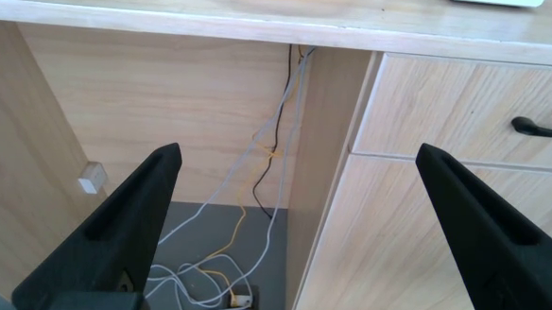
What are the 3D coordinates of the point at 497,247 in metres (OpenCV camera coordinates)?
(0.059, 0.025, 0.084)

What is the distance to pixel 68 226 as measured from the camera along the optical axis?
1085mm

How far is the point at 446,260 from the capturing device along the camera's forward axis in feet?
1.709

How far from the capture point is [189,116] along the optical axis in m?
1.019

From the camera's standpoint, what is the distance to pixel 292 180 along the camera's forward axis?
3.764 ft

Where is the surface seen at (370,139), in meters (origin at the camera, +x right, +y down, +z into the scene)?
(0.100, -0.016, 0.334)

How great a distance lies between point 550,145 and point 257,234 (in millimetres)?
1033

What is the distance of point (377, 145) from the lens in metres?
0.339

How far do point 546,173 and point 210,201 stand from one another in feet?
3.759

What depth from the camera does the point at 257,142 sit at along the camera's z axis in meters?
1.077

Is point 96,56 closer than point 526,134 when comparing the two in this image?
No

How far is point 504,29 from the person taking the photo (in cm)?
28.5

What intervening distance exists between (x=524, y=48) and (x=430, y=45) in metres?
0.078

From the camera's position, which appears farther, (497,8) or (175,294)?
(175,294)

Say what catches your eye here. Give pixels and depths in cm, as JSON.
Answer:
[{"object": "cabinet", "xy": [421, 94], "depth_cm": 29.1}]

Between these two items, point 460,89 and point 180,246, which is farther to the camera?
point 180,246

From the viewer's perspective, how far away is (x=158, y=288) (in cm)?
110.0

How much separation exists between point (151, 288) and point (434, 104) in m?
1.118
